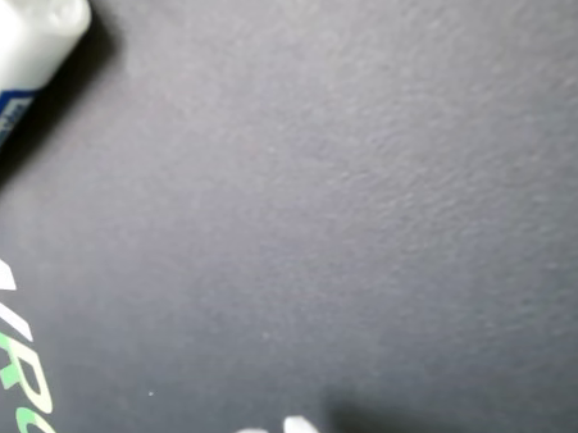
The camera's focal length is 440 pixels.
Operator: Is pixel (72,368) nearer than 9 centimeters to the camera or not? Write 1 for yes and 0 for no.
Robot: 0
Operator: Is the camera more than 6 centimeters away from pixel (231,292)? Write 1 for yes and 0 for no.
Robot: 1
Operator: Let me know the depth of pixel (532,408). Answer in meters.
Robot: Estimated at 0.069 meters.
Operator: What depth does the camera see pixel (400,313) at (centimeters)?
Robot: Looks like 7.4 centimeters.
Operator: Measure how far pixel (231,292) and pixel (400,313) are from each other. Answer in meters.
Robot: Best guess: 0.035 meters.
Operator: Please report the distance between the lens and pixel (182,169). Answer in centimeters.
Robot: Close to 8.6 centimeters.
